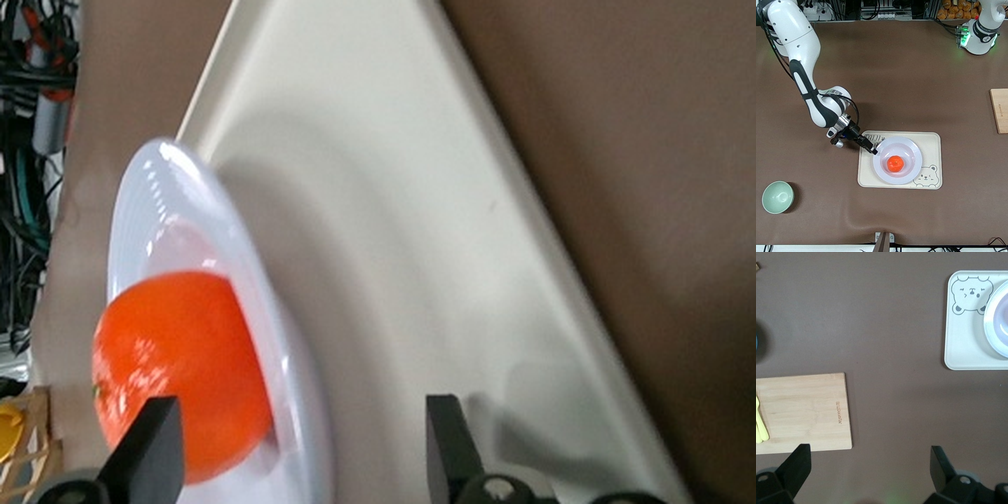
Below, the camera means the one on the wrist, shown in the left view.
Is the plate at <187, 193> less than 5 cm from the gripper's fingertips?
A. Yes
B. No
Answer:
B
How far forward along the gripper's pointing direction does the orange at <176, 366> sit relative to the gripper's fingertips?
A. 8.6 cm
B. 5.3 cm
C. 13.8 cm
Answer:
B
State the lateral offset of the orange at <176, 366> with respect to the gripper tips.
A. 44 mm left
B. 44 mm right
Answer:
A
